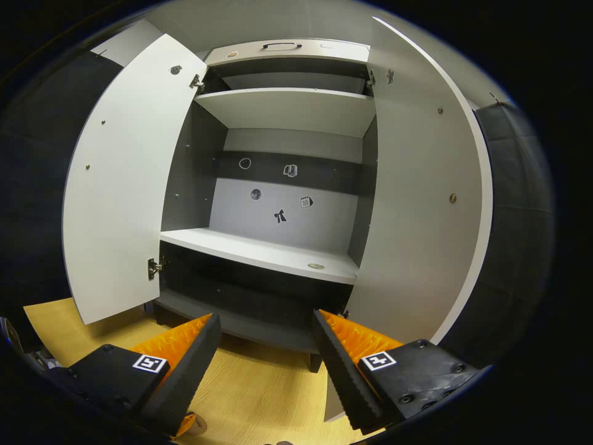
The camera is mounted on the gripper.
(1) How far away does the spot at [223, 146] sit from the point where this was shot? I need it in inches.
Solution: Around 24.9 inches
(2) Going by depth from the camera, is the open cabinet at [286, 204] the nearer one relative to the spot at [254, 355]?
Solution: No
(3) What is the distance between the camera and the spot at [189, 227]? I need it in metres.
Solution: Around 0.532 metres
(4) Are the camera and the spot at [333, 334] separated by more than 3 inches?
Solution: Yes
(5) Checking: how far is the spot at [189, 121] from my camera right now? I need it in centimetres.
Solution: Around 42.0 centimetres
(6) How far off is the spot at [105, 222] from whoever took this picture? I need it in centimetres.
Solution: Around 23.9 centimetres
